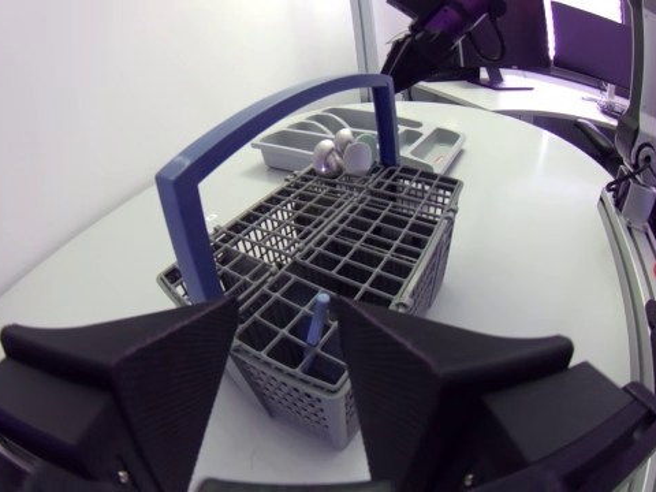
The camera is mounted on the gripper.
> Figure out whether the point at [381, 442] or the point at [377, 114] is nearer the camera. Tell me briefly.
It's the point at [381, 442].
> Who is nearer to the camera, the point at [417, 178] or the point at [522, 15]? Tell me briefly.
Closer: the point at [417, 178]
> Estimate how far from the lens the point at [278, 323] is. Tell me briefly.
Its depth is about 16.3 cm.
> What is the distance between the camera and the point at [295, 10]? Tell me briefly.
It's 84.7 cm away.
